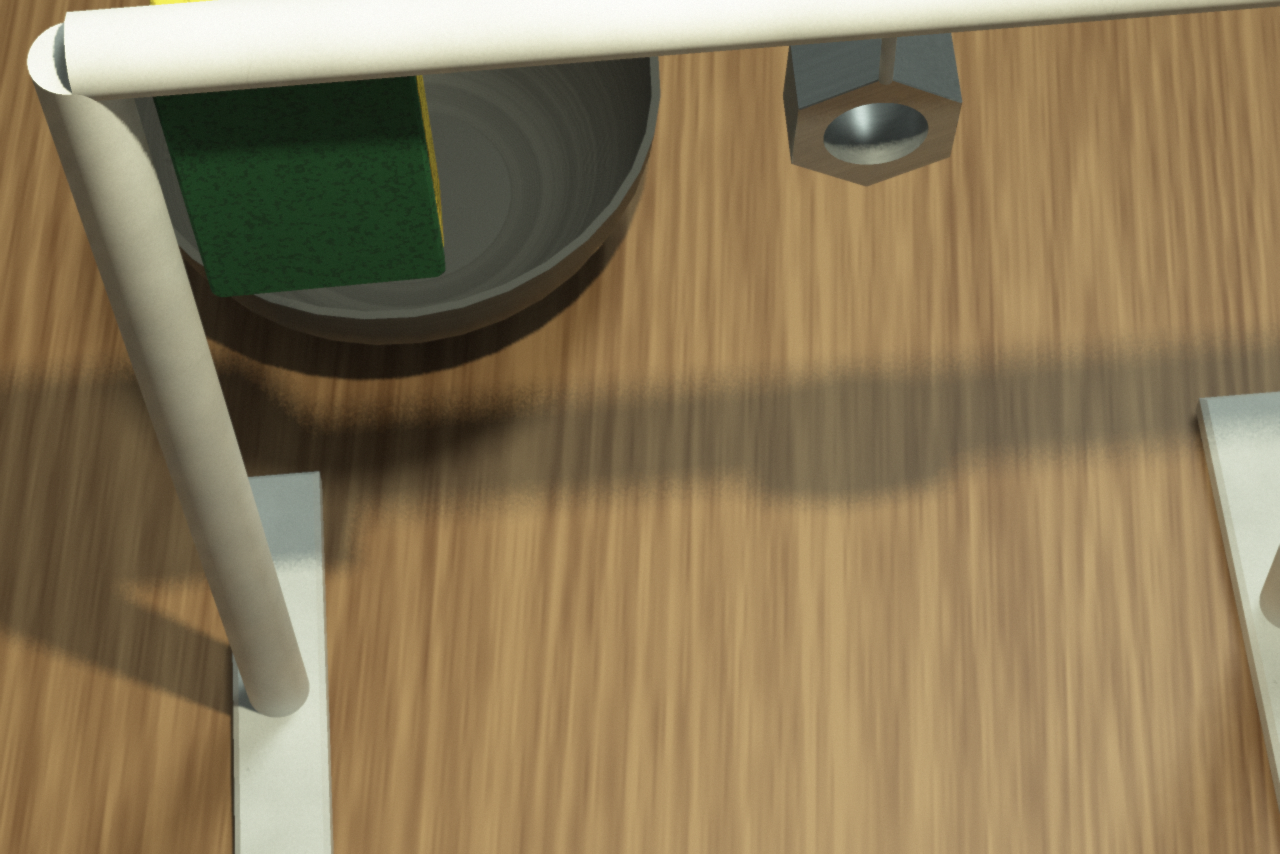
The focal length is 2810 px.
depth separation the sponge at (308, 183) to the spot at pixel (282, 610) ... 7.5 inches
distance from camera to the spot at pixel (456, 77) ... 40.5 inches
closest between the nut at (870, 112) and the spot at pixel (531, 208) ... The nut at (870, 112)
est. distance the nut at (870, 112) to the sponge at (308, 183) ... 5.4 inches
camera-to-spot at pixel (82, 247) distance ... 39.6 inches
